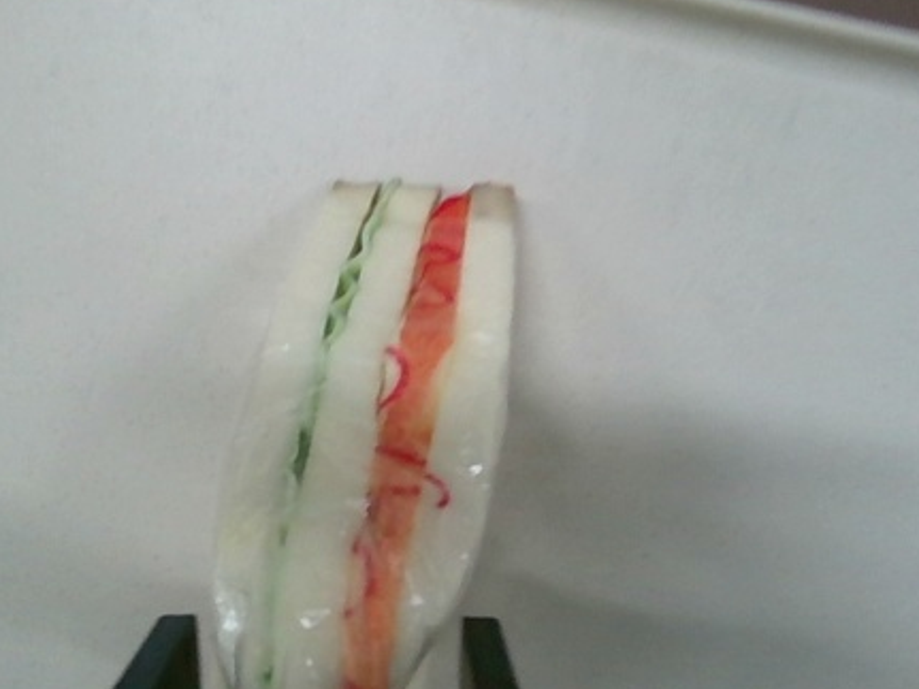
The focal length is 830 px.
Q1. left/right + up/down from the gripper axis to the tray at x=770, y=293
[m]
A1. Move the gripper 0.107 metres right and 0.068 metres up.

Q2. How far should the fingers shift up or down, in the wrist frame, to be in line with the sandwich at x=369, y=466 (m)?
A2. I'd say 0.039 metres up.

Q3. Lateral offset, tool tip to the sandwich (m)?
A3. Just about 0.008 metres right.

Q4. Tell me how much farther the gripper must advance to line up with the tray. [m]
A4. Roughly 0.055 metres ahead of the tips.

